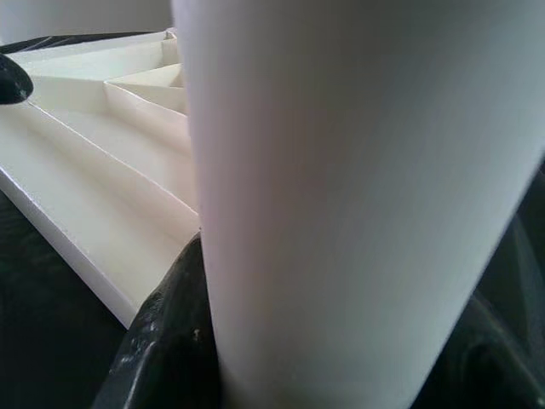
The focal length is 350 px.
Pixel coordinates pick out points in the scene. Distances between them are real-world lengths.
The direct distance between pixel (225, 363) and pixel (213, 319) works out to 8mm.
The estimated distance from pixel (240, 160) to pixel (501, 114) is 36mm.
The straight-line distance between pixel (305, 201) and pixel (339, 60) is 20mm.
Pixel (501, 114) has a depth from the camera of 46mm.
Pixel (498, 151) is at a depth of 48mm.
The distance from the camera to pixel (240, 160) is 52mm.
